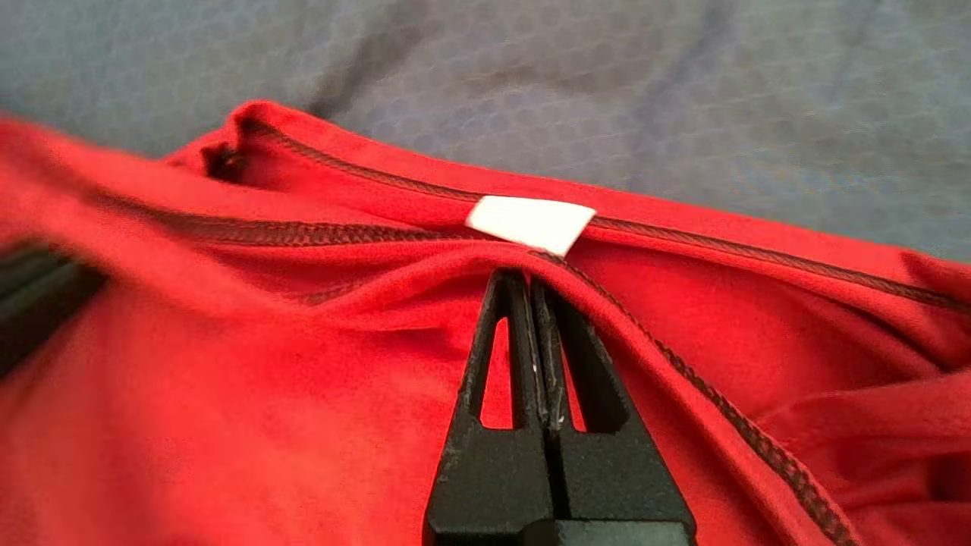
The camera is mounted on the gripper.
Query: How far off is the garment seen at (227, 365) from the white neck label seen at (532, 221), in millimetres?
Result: ~92 millimetres
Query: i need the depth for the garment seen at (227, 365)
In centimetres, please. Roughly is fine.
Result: Roughly 13 centimetres.
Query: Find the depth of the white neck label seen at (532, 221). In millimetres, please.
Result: Estimated at 118 millimetres.
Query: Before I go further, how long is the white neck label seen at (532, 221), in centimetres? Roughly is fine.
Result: I'd put the white neck label seen at (532, 221) at 3 centimetres.
